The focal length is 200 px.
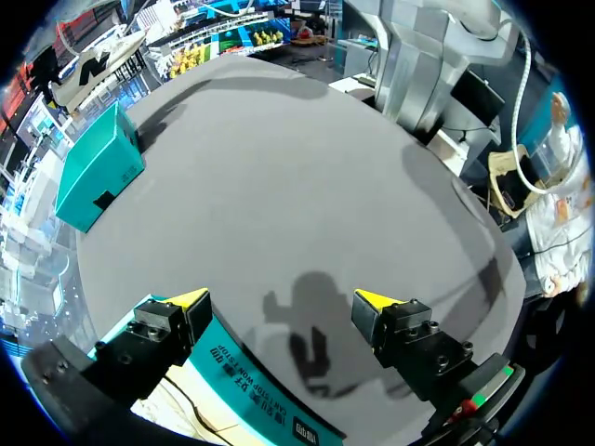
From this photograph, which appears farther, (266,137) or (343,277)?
(266,137)

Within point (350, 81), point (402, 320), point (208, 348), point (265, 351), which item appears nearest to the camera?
point (402, 320)

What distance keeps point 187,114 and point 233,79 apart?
0.776 ft

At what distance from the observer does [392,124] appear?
1.444 ft

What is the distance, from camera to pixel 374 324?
81 mm

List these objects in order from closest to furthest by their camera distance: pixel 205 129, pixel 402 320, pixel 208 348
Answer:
pixel 402 320
pixel 208 348
pixel 205 129

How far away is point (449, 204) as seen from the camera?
0.342m

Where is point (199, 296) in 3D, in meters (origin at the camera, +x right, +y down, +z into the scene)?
(-0.049, 0.039, 0.091)

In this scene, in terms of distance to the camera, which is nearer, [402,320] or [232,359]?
[402,320]

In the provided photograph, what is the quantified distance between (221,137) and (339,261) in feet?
1.295

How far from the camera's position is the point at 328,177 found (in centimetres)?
37.4

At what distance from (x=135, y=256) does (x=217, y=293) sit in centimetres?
21.9

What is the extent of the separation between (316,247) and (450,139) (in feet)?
3.369

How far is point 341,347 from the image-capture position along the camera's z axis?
256 millimetres

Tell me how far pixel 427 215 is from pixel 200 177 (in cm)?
48.8

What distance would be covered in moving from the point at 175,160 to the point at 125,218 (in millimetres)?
199

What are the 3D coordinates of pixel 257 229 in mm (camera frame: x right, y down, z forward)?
(-60, 11, 338)

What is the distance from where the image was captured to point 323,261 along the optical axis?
312mm

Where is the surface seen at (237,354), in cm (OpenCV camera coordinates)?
(-7.9, 19.3, 23.2)

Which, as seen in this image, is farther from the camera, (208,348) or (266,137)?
(266,137)

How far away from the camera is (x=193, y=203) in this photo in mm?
365

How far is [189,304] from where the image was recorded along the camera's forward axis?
0.261 feet

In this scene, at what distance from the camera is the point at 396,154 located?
0.396 metres
